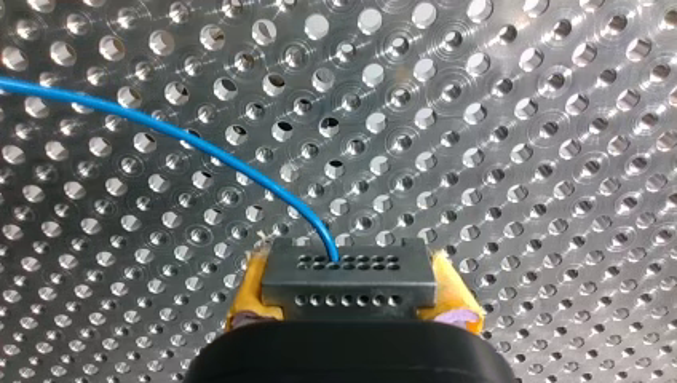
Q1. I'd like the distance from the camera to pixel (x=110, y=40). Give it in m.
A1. 0.185 m

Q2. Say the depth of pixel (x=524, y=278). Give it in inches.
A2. 9.6 in

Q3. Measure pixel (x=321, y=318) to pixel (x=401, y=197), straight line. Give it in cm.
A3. 11.3 cm

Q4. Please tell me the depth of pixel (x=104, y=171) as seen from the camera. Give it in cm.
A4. 21.6 cm

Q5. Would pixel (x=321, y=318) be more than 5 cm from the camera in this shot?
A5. yes

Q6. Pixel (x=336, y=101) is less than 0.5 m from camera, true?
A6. yes

